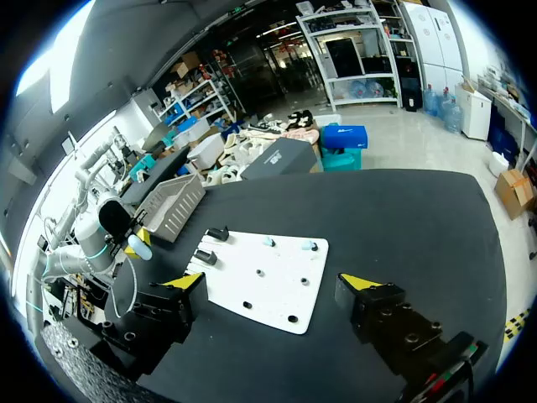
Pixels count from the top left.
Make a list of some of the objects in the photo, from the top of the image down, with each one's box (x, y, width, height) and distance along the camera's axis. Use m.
- dark gray box: [241, 138, 76, 42]; 0.784 m
- teal plastic bin: [321, 149, 41, 22]; 1.088 m
- white shoe: [222, 165, 17, 19]; 0.970 m
- white shoe: [206, 166, 21, 20]; 1.029 m
- gray plastic basket: [137, 175, 69, 68]; 0.671 m
- black plastic part: [206, 227, 23, 15]; 0.362 m
- white board: [187, 231, 141, 103]; 0.263 m
- black plastic part: [194, 249, 23, 16]; 0.327 m

